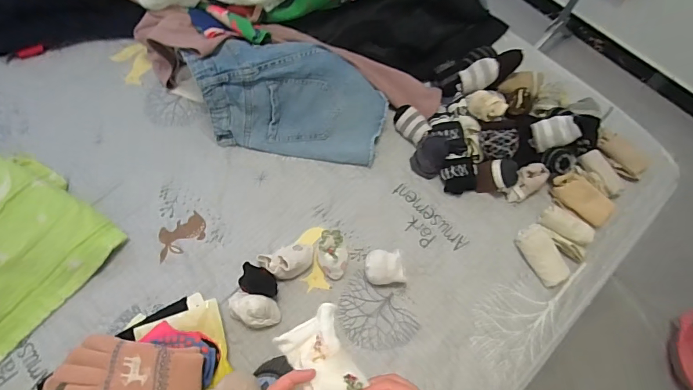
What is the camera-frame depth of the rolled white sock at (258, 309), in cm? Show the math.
Edge pixels: (227, 305), (281, 317)
Physical span across the line of sight ~ 9.2 cm
Apparent span = sqrt((281 - 227)**2 + (317 - 305)**2) = 55 px
Focal length ~ 420 px
Distance from the camera = focal length * physical span / apparent span = 420 * 9.2 / 55 = 70.3 cm
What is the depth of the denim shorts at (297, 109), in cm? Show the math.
Edge pixels: (193, 76), (388, 104)
Physical span across the line of sight ~ 38.7 cm
Apparent span = sqrt((388 - 193)**2 + (104 - 76)**2) = 197 px
Distance from the camera = focal length * physical span / apparent span = 420 * 38.7 / 197 = 82.5 cm
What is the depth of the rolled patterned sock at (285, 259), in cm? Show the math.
Edge pixels: (259, 265), (313, 246)
Physical span across the line of sight ~ 10.1 cm
Apparent span = sqrt((313 - 259)**2 + (265 - 246)**2) = 57 px
Distance from the camera = focal length * physical span / apparent span = 420 * 10.1 / 57 = 74.4 cm
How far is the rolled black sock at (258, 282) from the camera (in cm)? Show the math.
Edge pixels: (238, 280), (278, 291)
Physical span across the line of sight ~ 7.2 cm
Apparent span = sqrt((278 - 238)**2 + (291 - 280)**2) = 41 px
Distance from the camera = focal length * physical span / apparent span = 420 * 7.2 / 41 = 73.8 cm
